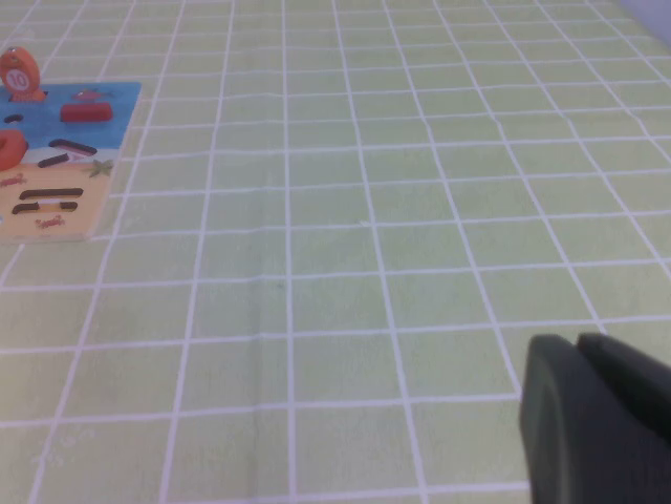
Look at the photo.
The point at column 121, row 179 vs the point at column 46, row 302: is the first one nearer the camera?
No
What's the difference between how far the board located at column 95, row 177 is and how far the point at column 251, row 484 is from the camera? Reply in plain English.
Around 14.7 cm, I think.
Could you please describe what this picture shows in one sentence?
A pale greenish tiled surface with light grout lines stretches across the view, with a blue and peach board holding small red and dark pieces at the upper left and part of a dark gripper at the lower right.
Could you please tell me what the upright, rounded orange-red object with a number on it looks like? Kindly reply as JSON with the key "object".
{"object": "a small orange-red figure with a round face marked with the number 10"}
